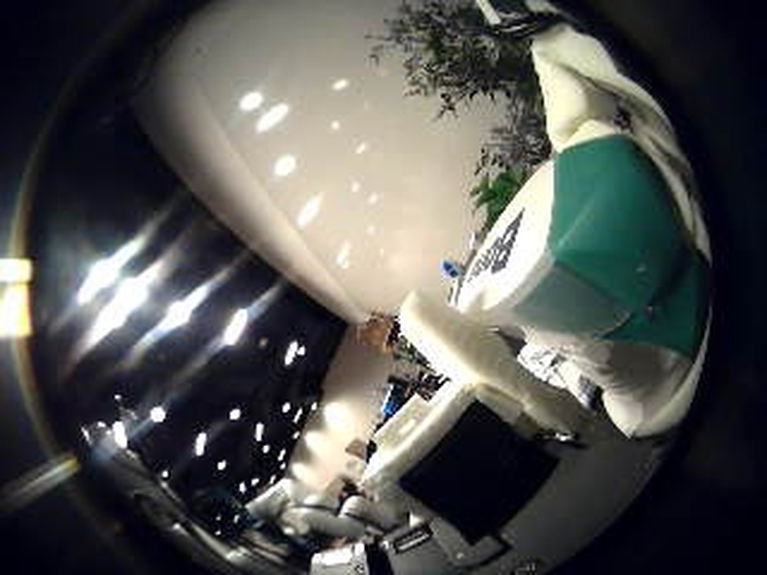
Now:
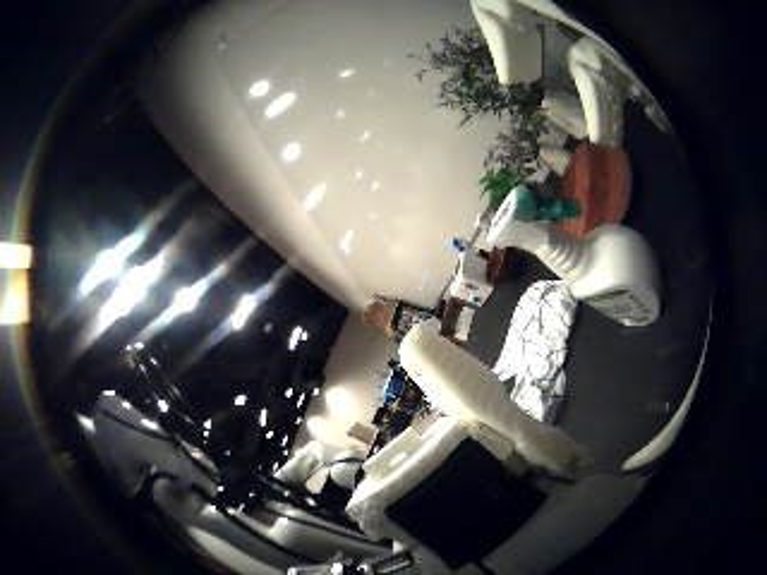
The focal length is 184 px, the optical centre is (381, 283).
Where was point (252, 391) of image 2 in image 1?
[249, 405]
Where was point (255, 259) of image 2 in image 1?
[251, 271]
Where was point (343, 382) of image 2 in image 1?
[342, 398]
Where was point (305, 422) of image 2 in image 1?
[303, 437]
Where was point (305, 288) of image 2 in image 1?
[302, 302]
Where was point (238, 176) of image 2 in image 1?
[230, 189]
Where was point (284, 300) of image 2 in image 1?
[279, 315]
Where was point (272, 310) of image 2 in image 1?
[267, 325]
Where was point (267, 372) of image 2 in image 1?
[263, 387]
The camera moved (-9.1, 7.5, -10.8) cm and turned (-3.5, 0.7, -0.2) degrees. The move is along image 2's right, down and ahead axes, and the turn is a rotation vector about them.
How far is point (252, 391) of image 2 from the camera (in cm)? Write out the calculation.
In image 1: (249, 405)
Lens distortion: too large to triangulate
Estimated depth ≈ 343.7 cm
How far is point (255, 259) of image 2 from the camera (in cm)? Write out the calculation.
In image 1: (251, 271)
Lens distortion: too large to triangulate
Estimated depth ≈ 314.4 cm
